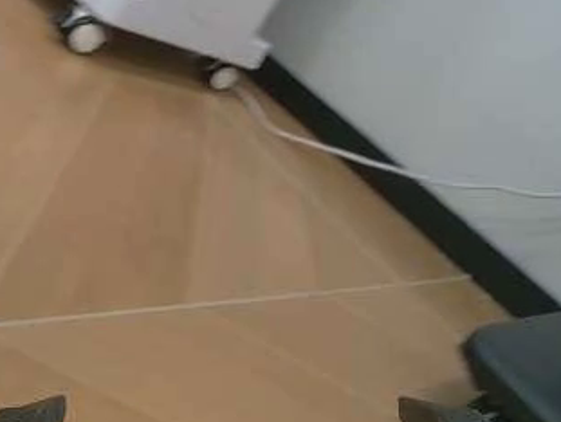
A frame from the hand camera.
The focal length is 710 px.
d(the surface at (x=455, y=334), the surface at (x=92, y=8)) ... 596mm
d(the surface at (x=314, y=2), the surface at (x=294, y=174)) ... 399mm
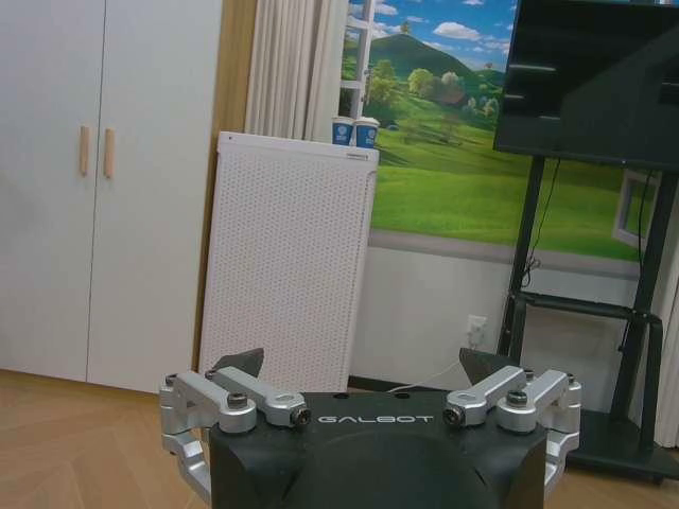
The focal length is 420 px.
d(the surface at (x=479, y=268), the surface at (x=659, y=361)) ... 763mm
d(the surface at (x=77, y=157), the surface at (x=332, y=177)) ... 905mm
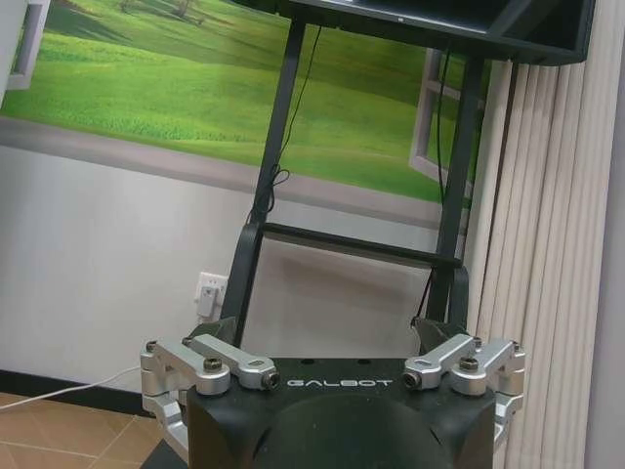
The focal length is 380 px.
d(the surface at (x=482, y=177), the surface at (x=593, y=427)) ... 740mm
d(the surface at (x=518, y=25), the surface at (x=547, y=192)) ... 449mm
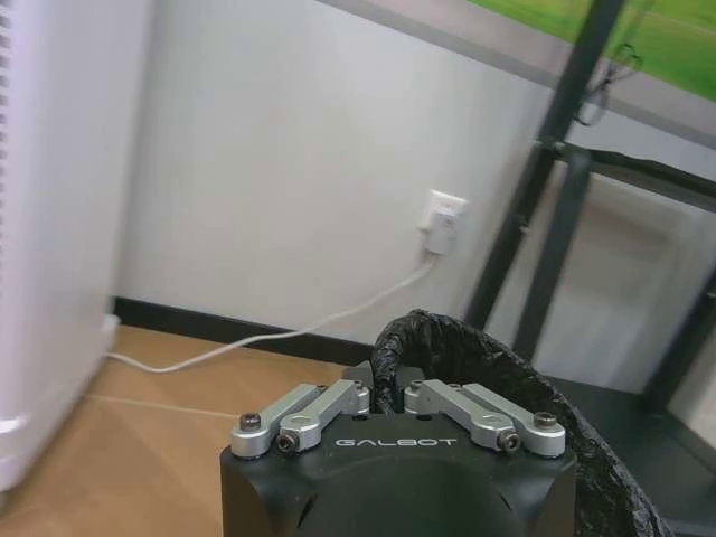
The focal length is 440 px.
d(the surface at (x=697, y=380), the surface at (x=133, y=125)) ... 1287mm
d(the surface at (x=351, y=102), the surface at (x=408, y=99)) ... 111mm
